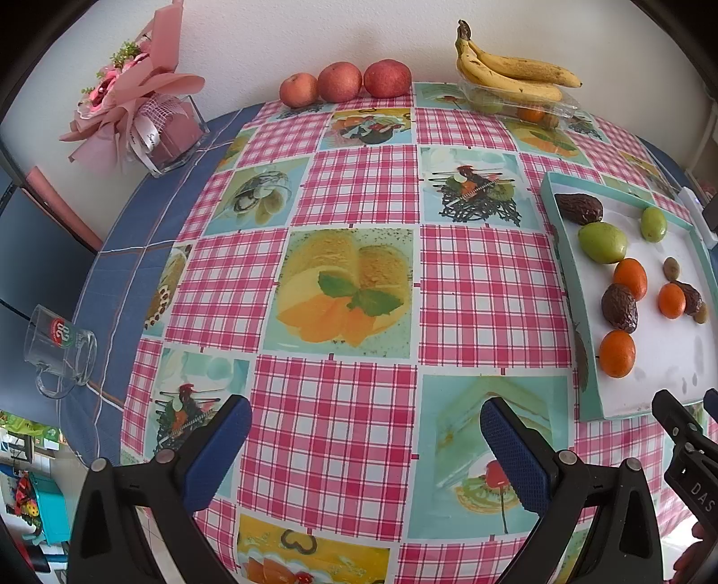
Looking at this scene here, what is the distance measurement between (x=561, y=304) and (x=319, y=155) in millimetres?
307

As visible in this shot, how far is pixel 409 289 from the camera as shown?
8.27 inches

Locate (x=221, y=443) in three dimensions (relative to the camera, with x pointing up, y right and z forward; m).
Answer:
(-0.043, -0.048, 0.077)

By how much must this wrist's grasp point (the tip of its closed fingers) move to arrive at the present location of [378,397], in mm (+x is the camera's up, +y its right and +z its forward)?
(-20, 11, 51)

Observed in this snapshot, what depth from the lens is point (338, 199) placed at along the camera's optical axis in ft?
0.85

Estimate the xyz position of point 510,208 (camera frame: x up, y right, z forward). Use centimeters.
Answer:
(10.5, 14.3, 22.6)

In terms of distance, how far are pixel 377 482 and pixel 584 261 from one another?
0.25 metres

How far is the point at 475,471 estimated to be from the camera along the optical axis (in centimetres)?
15.0

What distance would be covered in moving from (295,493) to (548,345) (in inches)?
8.42

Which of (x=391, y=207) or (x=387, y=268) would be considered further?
(x=391, y=207)

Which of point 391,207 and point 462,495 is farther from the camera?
point 391,207

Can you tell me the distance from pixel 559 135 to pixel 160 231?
1.975 feet

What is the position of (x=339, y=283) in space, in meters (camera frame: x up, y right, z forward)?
(0.026, -0.019, 0.221)

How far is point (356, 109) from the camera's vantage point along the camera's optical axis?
1.101ft

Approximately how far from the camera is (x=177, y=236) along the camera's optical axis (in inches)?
11.36

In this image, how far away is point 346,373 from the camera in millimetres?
192

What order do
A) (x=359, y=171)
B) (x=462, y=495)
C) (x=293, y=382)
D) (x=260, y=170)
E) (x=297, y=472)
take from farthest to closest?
1. (x=260, y=170)
2. (x=359, y=171)
3. (x=293, y=382)
4. (x=297, y=472)
5. (x=462, y=495)

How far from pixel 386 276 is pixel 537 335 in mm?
128

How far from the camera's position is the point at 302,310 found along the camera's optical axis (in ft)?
0.71

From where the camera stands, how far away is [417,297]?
20.6cm

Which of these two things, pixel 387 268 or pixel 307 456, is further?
pixel 387 268

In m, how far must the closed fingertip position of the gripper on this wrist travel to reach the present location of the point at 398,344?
0.07

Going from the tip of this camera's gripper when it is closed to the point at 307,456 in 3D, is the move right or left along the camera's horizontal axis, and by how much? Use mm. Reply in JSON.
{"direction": "left", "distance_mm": 39}

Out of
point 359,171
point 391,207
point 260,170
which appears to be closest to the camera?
point 391,207

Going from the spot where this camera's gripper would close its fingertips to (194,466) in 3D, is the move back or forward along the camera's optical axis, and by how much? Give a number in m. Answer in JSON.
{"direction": "back", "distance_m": 0.071}

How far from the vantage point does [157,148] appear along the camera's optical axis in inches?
12.60

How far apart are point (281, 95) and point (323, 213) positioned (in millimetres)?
319
